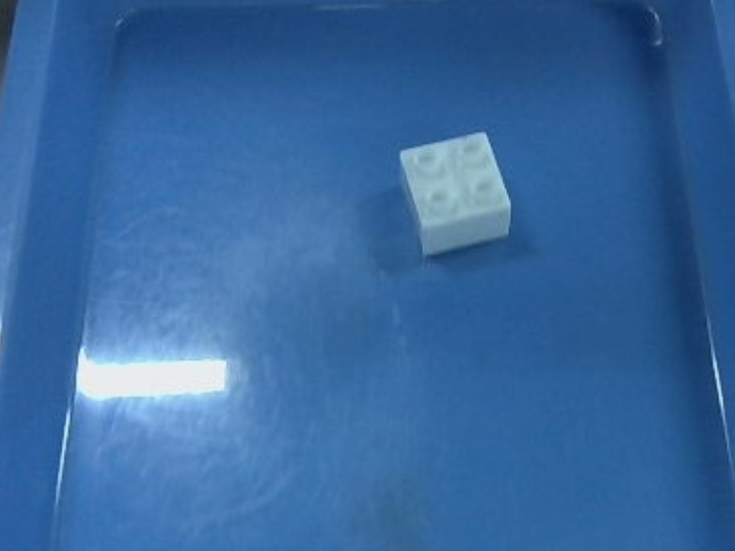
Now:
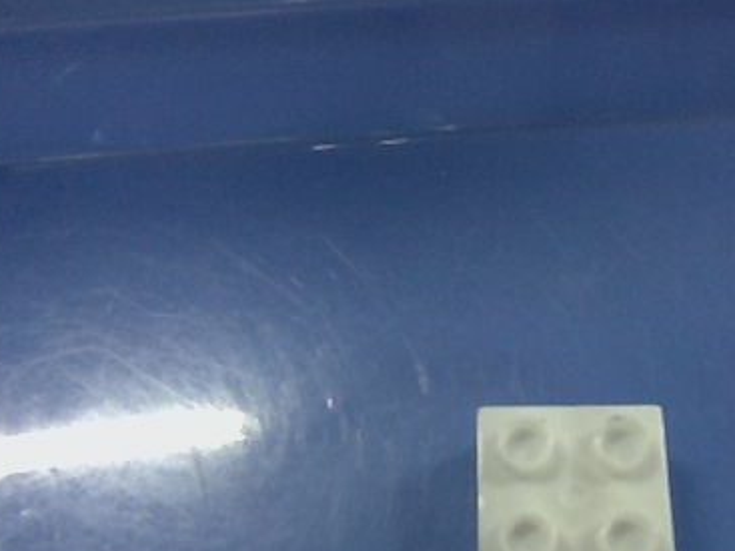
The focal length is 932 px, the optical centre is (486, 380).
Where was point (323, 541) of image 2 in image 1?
[323, 193]
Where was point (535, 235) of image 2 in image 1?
[440, 56]
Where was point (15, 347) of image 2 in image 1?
[163, 99]
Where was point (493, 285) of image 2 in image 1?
[416, 79]
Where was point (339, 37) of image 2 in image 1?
out of view
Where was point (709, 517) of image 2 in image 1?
[517, 190]
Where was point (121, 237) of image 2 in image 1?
[218, 48]
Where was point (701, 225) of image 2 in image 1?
[529, 55]
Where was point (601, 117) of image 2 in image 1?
out of view
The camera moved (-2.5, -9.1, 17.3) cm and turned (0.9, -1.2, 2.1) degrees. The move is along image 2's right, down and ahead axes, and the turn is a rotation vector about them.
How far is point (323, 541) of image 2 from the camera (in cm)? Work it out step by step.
In image 1: (323, 193)
Lens distortion: small
Corrected for the turn = (323, 193) rotated by (-0.9, 1.2, -2.1) degrees = (337, 215)
Parallax in y = 215 - 541 = -326 px
Pixels from centre = 215 - 380 = -165 px
Depth = (focal length * move down - pixels from centre * move ahead) / parallax = (932 * (-9.1) - (-165) * 17.3) / (-326) = (-8481.2 - (-2854.5)) / (-326) = -5626.7 / (-326) = 17.3 cm
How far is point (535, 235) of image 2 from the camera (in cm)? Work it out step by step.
In image 1: (440, 56)
Lens distortion: small
Corrected for the turn = (440, 56) rotated by (-0.9, 1.2, -2.1) degrees = (448, 74)
Parallax in y = 74 - 235 = -161 px
Pixels from centre = 74 - 380 = -306 px
Depth = (focal length * move down - pixels from centre * move ahead) / parallax = (932 * (-9.1) - (-306) * 17.3) / (-161) = (-8481.2 - (-5293.8)) / (-161) = -3187.4 / (-161) = 19.8 cm
